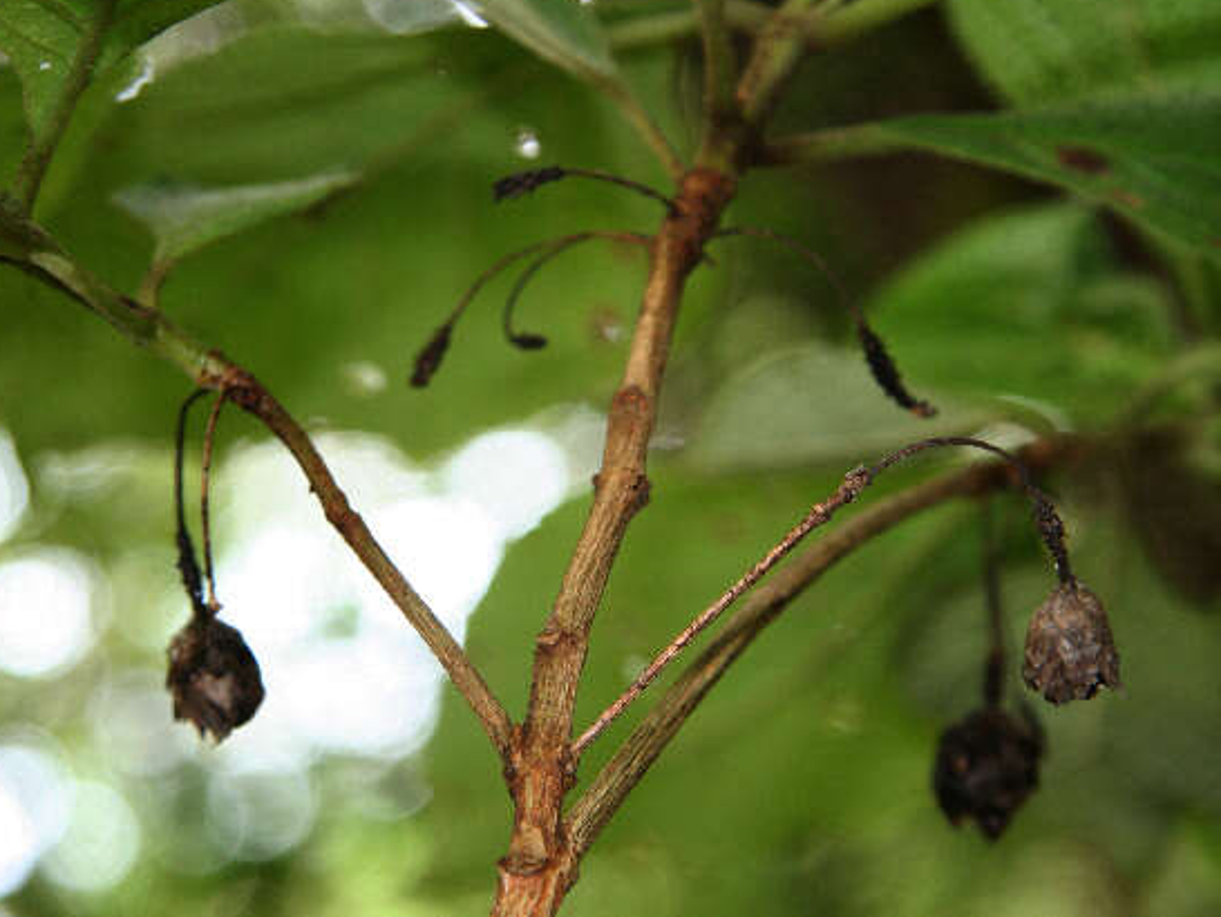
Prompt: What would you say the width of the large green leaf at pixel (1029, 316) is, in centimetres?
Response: 3.0 cm.

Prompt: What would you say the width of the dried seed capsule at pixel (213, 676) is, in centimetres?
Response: 0.9 cm.

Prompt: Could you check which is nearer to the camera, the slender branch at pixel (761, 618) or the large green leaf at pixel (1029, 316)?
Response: The slender branch.

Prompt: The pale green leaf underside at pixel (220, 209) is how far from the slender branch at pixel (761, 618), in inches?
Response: 2.9 in.

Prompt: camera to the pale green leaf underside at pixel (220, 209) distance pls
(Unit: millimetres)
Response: 212 mm.

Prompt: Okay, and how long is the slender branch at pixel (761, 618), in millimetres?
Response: 55 mm.

